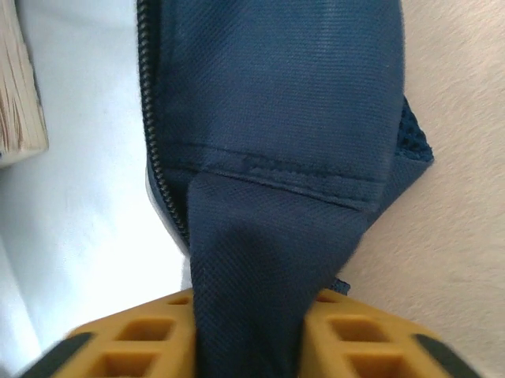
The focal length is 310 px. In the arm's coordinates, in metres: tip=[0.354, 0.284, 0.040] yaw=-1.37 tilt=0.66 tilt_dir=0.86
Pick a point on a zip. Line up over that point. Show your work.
Zip: at (144, 21)
Going straight down, the gripper lands at: (282, 279)
Error right in the image: about -0.008 m
Error up in the image: about 0.069 m
Image right, in the arm's axes = (cos(yaw), sin(yaw)) = (cos(-1.37), sin(-1.37)) = (0.199, -0.980)
Image up, in the arm's axes = (-sin(yaw), cos(yaw)) = (0.980, 0.199)
Move = error right * image right + error up * image up = -0.008 * (0.199, -0.980) + 0.069 * (0.980, 0.199) = (0.066, 0.022) m
Goal = tip + move = (0.354, 0.284) + (0.066, 0.022) = (0.420, 0.306) m
Distance to move = sqrt(0.066^2 + 0.022^2) = 0.070 m
Lined up before moving (within 0.02 m)? 0.070 >= 0.02, so no
